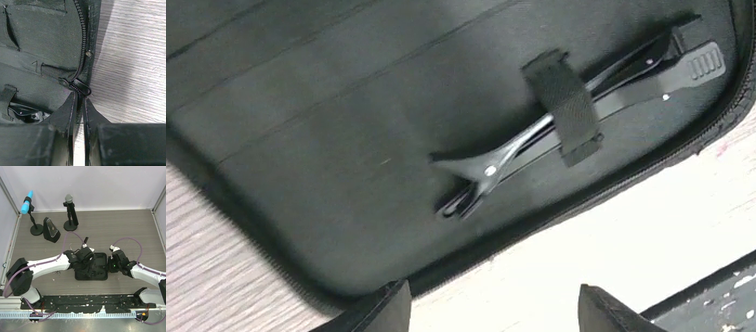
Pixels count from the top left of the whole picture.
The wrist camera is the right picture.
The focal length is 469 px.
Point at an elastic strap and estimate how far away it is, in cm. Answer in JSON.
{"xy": [564, 104], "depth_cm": 17.9}
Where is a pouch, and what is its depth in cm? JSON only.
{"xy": [313, 104], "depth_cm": 16.6}
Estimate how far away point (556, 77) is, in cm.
17.4
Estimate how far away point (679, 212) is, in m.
0.230
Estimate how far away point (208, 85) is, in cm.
15.5
